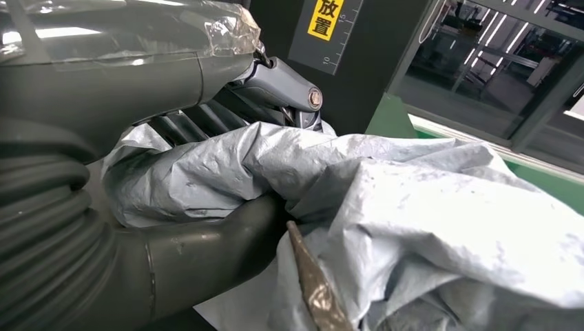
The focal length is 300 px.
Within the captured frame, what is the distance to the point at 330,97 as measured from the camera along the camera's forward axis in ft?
0.91

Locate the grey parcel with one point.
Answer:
[427, 228]
